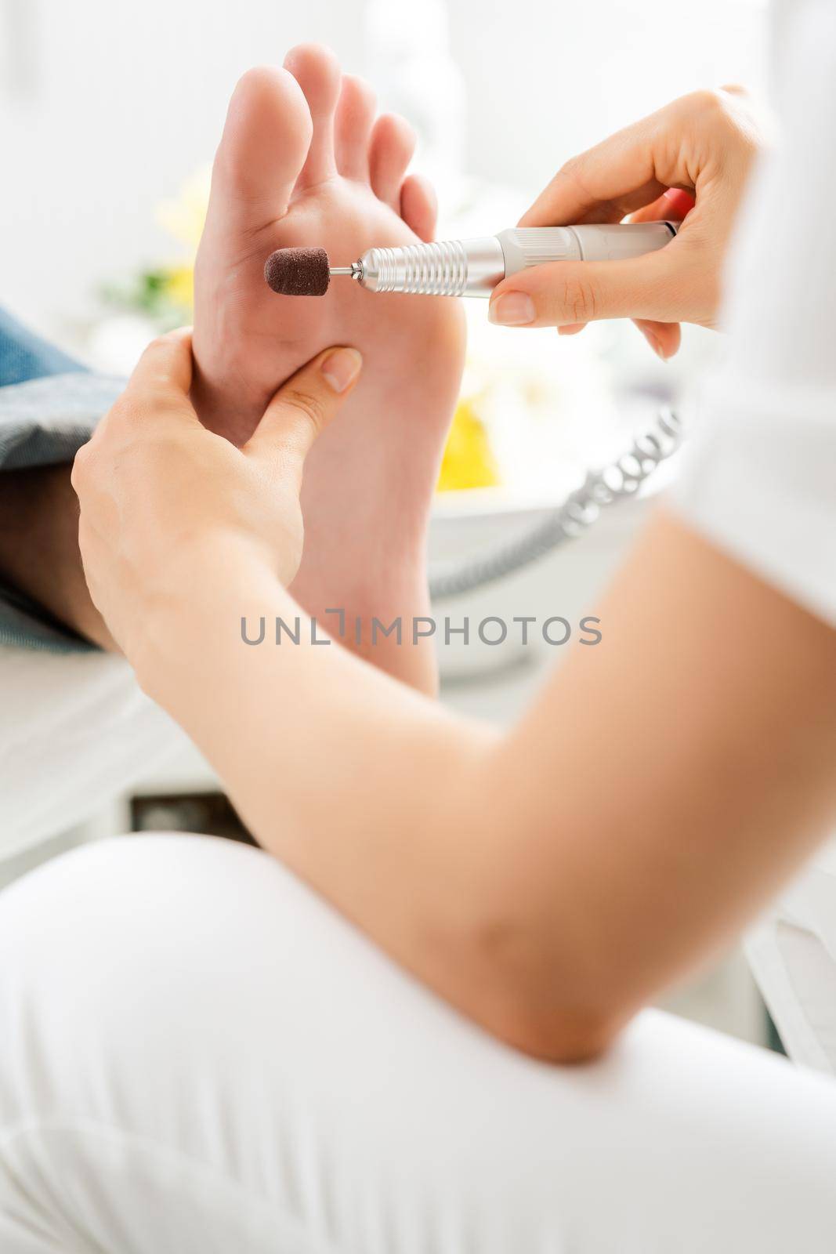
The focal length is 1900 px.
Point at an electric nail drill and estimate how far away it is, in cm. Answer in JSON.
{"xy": [464, 260], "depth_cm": 66.6}
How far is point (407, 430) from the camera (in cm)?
77.8
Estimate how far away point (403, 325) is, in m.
0.75
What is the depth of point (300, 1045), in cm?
54.1
